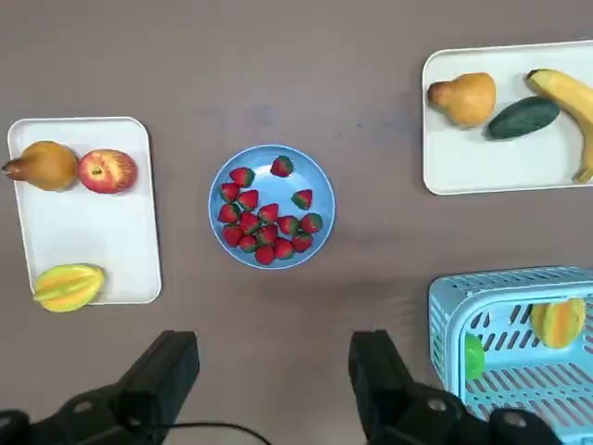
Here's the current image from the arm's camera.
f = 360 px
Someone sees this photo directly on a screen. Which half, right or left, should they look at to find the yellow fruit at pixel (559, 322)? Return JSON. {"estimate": "right"}
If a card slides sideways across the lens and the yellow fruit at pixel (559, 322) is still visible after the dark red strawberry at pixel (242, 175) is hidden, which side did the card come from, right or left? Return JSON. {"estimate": "left"}
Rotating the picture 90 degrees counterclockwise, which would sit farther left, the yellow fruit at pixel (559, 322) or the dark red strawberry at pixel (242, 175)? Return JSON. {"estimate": "the dark red strawberry"}
